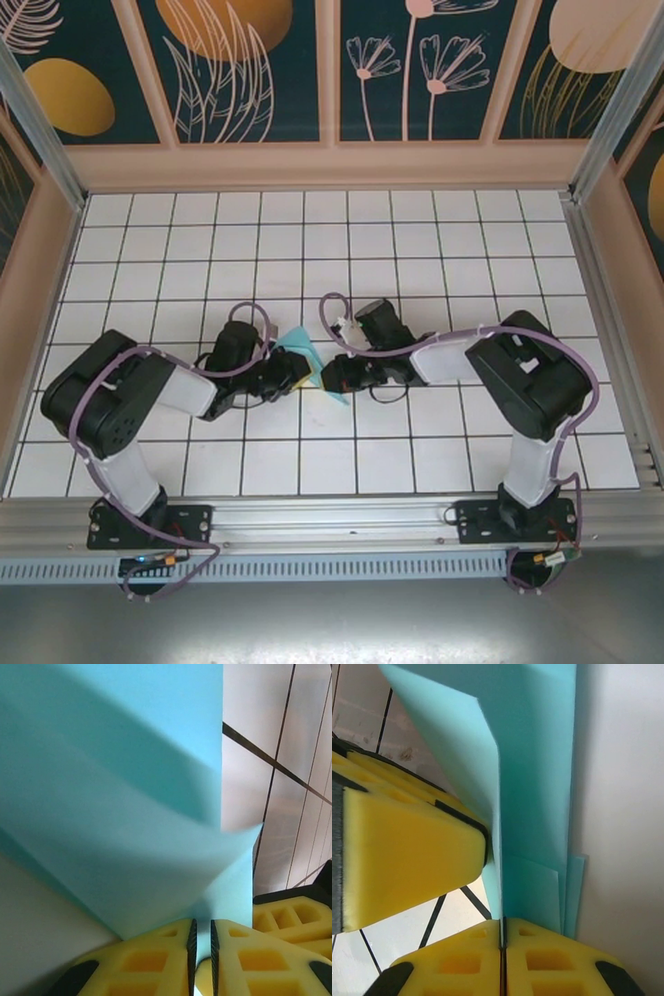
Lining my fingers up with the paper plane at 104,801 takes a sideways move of 0.9 inches left.
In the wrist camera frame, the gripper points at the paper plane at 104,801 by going up.
